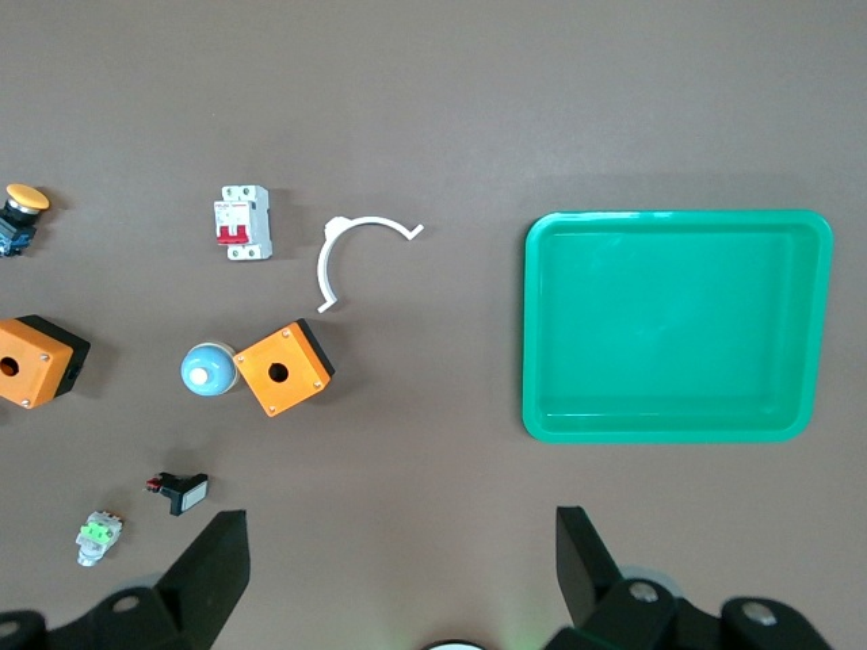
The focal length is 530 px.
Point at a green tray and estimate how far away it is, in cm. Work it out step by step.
Pixel: (672, 324)
Edge pixels: (524, 326), (821, 326)
Apparent span = 821 - 524 = 297 px
Real span ~ 32.9 cm
Distance from the camera = focal length * real span / apparent span = 530 * 32.9 / 297 = 58.7 cm
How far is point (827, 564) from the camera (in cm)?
65.8
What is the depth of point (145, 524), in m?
0.668
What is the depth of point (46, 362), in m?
0.563
